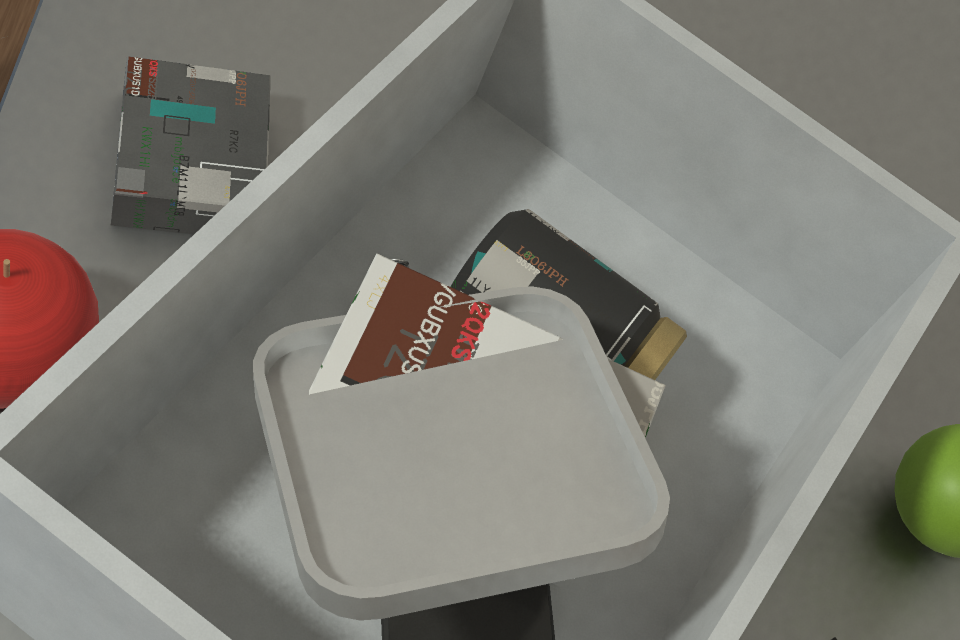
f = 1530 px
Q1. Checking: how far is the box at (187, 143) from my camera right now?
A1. about 73.1 centimeters

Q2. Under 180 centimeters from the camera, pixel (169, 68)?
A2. yes

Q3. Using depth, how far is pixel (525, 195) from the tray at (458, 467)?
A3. about 25.1 centimeters

